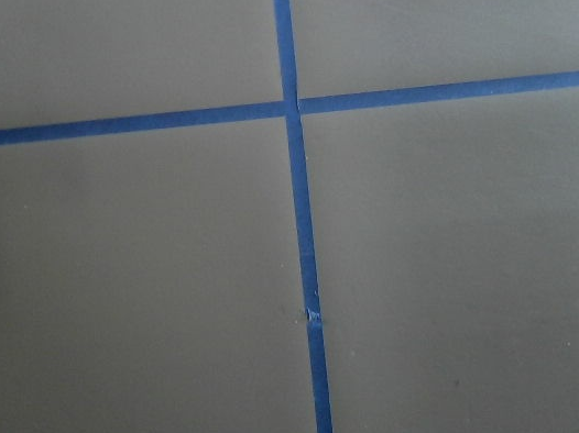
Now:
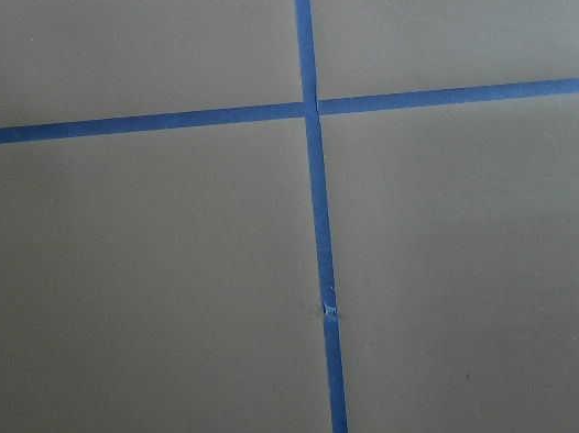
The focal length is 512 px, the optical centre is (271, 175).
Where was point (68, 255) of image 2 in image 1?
[46, 261]
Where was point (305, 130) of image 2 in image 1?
[286, 130]
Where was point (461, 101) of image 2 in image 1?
[449, 98]
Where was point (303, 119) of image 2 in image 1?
[283, 118]
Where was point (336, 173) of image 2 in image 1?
[318, 174]
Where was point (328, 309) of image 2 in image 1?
[312, 314]
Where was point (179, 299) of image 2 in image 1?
[159, 305]
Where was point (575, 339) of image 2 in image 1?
[570, 344]
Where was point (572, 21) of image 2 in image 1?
[567, 11]
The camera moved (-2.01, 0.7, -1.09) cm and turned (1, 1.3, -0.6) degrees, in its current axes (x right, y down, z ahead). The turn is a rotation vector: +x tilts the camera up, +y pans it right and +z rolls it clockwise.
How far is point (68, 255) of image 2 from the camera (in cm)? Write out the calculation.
In image 1: (46, 261)
Lens distortion: small
With the camera's turn undone = (46, 261) rotated by (-1, -1.3, 0.6) degrees = (30, 269)
Shift in x = 30 − 68 = -38 px
Pixels from centre = 30 − 271 = -241 px
Depth = (focal length × move right − pixels from centre × move ahead) ÷ shift = (512 × (-2.01) − (-241) × (-1.09)) ÷ (-38) = (-1029.12 − 262.69) ÷ (-38) = -1291.81 ÷ (-38) = 34.0 cm
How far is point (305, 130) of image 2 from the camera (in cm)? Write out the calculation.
In image 1: (286, 130)
Lens distortion: small
With the camera's turn undone = (286, 130) rotated by (-1, -1.3, 0.6) degrees = (275, 139)
Shift in x = 275 − 305 = -30 px
Pixels from centre = 275 − 271 = 4 px
Depth = (focal length × move right − pixels from centre × move ahead) ÷ shift = (512 × (-2.01) − 4 × (-1.09)) ÷ (-30) = (-1029.12 − (-4.36)) ÷ (-30) = -1024.76 ÷ (-30) = 34.2 cm
